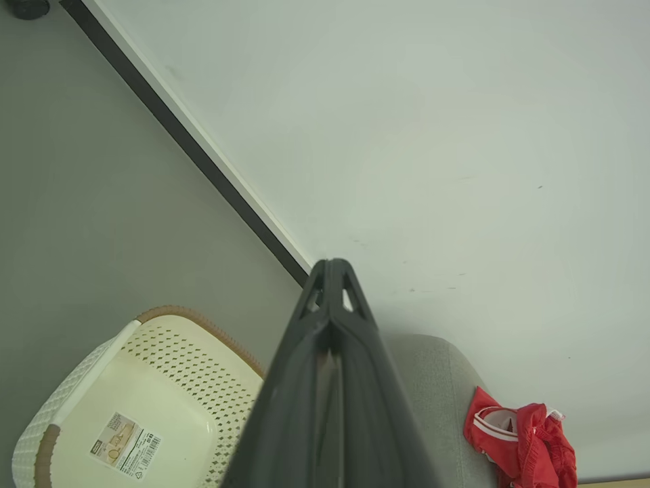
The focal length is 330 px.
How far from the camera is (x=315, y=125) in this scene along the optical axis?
0.642 meters

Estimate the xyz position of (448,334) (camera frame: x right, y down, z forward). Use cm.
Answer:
(34.8, 25.4, 90.6)

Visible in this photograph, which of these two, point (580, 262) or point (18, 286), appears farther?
point (580, 262)

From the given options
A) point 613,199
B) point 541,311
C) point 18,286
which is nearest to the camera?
point 18,286

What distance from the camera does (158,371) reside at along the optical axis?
486mm

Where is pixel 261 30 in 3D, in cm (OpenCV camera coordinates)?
(-10.7, -36.3, 56.5)

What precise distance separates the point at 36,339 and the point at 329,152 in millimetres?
550

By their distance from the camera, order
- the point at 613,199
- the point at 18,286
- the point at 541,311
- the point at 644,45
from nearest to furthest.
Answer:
the point at 18,286 → the point at 644,45 → the point at 613,199 → the point at 541,311

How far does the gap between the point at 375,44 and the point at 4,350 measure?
0.672 m

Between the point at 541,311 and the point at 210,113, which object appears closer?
the point at 210,113

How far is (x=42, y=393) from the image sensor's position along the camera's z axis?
378mm

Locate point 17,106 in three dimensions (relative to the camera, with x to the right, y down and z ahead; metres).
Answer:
(-0.454, -0.204, 0.473)

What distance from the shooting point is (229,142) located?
27.11 inches

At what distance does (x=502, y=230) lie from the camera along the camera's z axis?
702mm

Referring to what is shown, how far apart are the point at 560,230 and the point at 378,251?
38.7 cm

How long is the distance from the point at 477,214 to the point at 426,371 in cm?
34.9

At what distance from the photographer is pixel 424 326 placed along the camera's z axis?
0.902 meters

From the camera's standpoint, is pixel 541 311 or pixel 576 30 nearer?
pixel 576 30

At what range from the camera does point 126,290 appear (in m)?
0.514

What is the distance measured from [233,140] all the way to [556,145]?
0.618 metres

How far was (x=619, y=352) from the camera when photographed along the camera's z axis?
842mm

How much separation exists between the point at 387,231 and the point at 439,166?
18.0 centimetres

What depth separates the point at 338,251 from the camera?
0.794m
